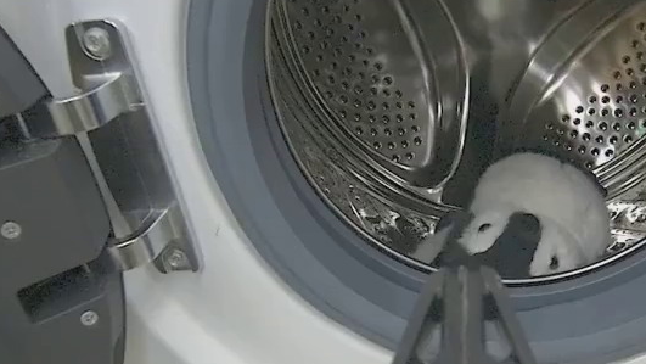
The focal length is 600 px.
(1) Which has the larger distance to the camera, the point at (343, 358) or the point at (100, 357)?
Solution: point at (343, 358)
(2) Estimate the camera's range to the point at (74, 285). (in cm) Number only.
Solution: 32.9
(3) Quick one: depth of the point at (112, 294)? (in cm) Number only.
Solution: 33.8
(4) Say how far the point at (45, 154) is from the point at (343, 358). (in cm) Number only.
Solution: 20.5
